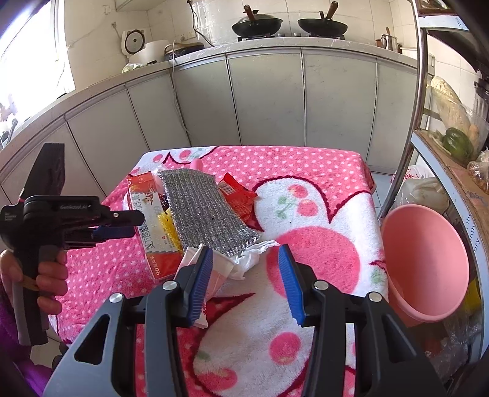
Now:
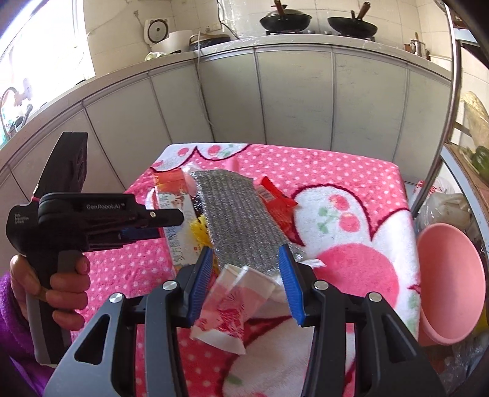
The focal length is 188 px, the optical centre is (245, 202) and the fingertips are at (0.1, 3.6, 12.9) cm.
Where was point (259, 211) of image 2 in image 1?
[218, 201]
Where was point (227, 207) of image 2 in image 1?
[188, 199]
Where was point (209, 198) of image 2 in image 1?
[172, 193]
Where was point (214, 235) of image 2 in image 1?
[177, 224]
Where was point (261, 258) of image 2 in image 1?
[220, 241]
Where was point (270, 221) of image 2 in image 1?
[228, 209]
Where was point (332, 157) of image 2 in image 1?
[293, 151]
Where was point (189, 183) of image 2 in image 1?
[157, 183]
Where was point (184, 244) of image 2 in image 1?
[154, 234]
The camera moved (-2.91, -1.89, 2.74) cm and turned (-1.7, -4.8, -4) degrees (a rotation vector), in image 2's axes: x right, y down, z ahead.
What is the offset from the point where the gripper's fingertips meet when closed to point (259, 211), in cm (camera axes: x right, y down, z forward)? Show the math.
In image 1: (218, 201)
Lens distortion: small
Corrected for the turn = (218, 201) rotated by (1.7, 4.8, 4) degrees = (234, 194)
Parallax in x = 234 - 259 = -25 px
Pixels from centre = 234 - 245 = -11 px
Depth = (focal length · move right - pixels from centre · move ahead) / parallax = (188 · (-2.91) - (-11) · 2.74) / (-25) = (-547.08 - (-30.14)) / (-25) = -516.94 / (-25) = 20.7 cm
Right of the camera = (x - centre x) · depth / focal length = (259 - 245) · 20.7 / 188 = 1.5 cm
Down from the camera = (y - centre y) · depth / focal length = (211 - 202) · 20.7 / 188 = 1.0 cm
From the fingertips = (right, down, depth) - fingertips = (1.5, 1.0, 20.7) - (0.1, 3.6, 12.9) = (1.4, -2.6, 7.8) cm
Between the fingers? no
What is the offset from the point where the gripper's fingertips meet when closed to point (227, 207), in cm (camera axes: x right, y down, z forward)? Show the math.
In image 1: (188, 199)
Lens distortion: too large to triangulate
Depth by eye ≈ 19.2 cm
Right of the camera = (x - centre x) · depth / focal length = (227 - 245) · 19.2 / 188 = -1.8 cm
Down from the camera = (y - centre y) · depth / focal length = (207 - 202) · 19.2 / 188 = 0.5 cm
From the fingertips = (right, down, depth) - fingertips = (-1.8, 0.5, 19.2) - (0.1, 3.6, 12.9) = (-1.9, -3.1, 6.3) cm
Between the fingers? no
